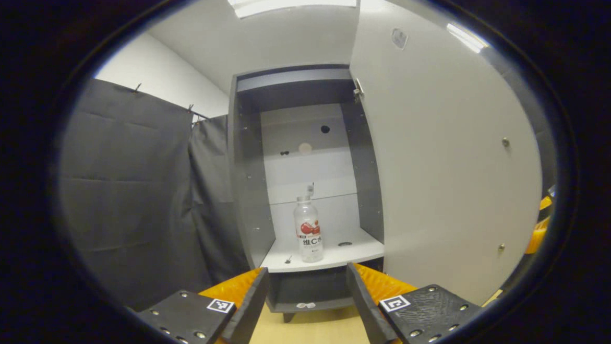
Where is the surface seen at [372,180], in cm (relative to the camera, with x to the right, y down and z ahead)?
(20.3, 2.7, 47.4)

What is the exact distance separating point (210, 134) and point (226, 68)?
1.541 metres

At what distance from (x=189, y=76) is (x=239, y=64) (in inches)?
28.96

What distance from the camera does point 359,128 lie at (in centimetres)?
51.6

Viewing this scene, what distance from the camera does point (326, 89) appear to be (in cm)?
52.7

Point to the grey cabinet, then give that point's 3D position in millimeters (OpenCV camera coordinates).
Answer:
[250,162], at (-170, -36, 498)

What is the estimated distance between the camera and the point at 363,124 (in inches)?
18.49

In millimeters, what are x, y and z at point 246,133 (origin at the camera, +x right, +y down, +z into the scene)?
(-184, -137, 489)

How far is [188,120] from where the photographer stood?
1.069m

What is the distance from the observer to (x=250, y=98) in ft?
1.685

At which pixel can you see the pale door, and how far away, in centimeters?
(438, 146), 17.9 centimeters

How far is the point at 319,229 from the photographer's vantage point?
1.325ft

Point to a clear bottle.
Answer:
(308, 229)

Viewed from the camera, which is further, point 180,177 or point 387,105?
point 180,177

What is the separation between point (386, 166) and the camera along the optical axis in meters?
0.354

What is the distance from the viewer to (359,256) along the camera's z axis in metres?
0.373

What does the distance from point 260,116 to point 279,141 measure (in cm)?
17.0

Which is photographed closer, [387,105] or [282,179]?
[387,105]

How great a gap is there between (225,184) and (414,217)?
1.046 metres
